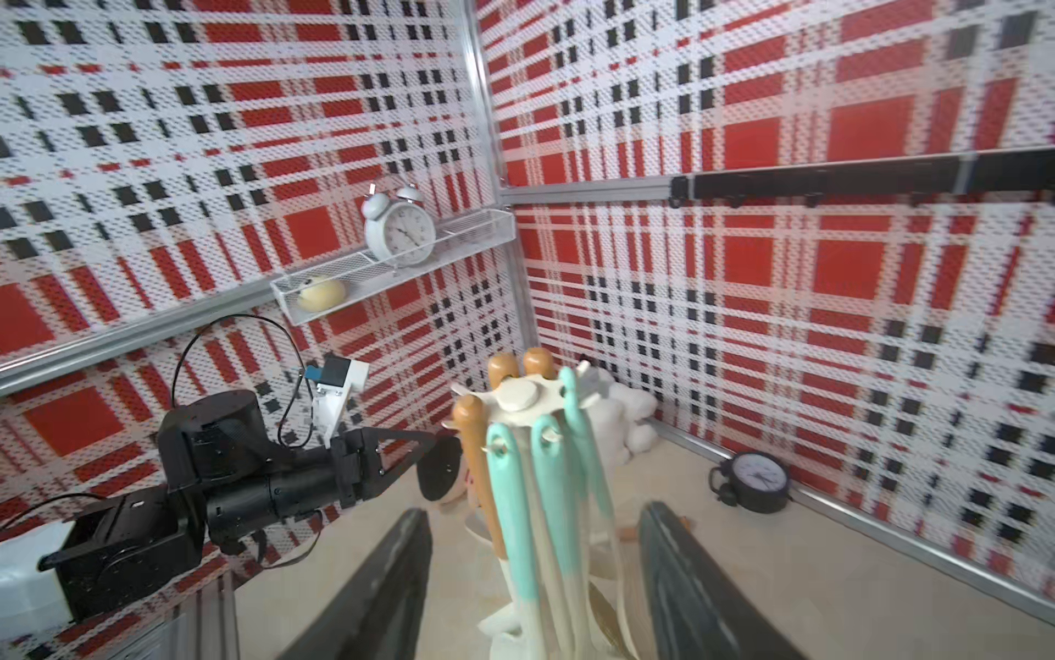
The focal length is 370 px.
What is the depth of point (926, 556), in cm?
48.1
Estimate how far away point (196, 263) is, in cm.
55.1
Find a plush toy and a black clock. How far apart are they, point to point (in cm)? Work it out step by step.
Plush toy: pixel (624, 436), depth ≈ 68.5 cm
Black clock: pixel (756, 484), depth ≈ 57.5 cm
Difference across the image ≈ 18.2 cm
Depth difference = 68.5 - 57.5 = 11.0 cm
Total distance = sqrt(difference across the image^2 + depth difference^2) = sqrt(18.2^2 + 11.0^2) = 21.3 cm
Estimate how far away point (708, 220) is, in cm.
56.0
